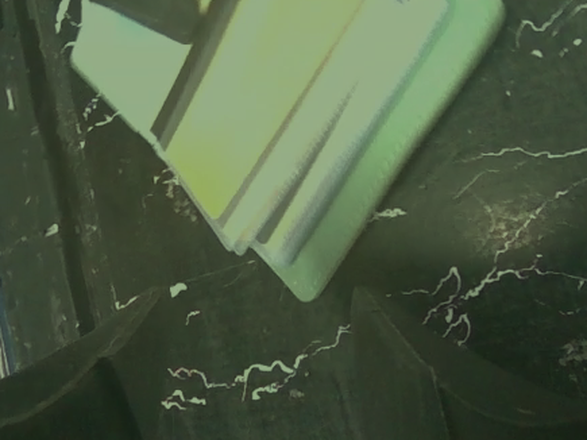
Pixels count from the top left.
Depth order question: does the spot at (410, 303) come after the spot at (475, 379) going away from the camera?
yes
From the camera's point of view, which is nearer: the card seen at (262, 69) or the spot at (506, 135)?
spot at (506, 135)
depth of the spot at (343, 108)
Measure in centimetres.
16.3
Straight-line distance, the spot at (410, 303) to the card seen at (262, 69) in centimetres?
8.3
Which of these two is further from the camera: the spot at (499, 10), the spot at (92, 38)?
spot at (92, 38)
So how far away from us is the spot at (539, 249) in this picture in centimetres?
15.1
